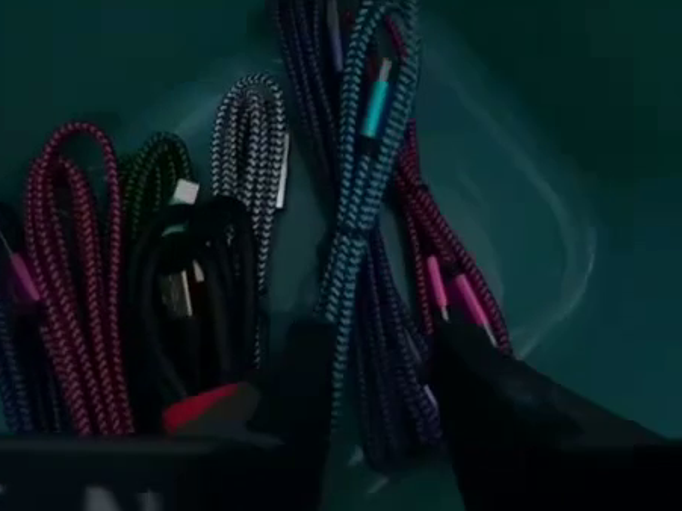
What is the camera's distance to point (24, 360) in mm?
154

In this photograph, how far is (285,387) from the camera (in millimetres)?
72

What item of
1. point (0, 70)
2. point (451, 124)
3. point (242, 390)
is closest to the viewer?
point (242, 390)

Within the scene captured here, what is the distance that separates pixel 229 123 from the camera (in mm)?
173

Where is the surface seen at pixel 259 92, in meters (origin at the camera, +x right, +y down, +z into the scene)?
(-0.029, -0.058, 0.174)

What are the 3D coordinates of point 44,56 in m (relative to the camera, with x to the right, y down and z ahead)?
(-0.083, -0.056, 0.138)

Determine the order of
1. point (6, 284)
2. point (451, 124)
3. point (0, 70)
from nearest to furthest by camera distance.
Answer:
1. point (0, 70)
2. point (6, 284)
3. point (451, 124)

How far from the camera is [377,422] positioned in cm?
15.3

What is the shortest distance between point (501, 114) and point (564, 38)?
1.45 inches

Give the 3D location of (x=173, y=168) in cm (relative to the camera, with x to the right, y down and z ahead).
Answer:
(-5.9, -3.0, 17.2)

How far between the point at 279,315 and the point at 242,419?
10.9 centimetres

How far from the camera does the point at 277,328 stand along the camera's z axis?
0.558 ft

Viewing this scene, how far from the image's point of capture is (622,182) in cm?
16.7

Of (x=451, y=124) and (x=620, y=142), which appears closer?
(x=620, y=142)

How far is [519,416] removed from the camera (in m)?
0.066

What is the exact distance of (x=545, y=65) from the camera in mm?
168

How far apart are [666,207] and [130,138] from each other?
18.3 cm

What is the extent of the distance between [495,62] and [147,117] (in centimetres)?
12.9

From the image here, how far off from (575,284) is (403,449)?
3.51 inches

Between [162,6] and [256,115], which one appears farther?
[256,115]

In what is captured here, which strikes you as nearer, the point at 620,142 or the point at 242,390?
the point at 242,390

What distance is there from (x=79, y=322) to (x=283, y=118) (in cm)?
9.5

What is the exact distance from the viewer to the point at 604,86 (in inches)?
6.14
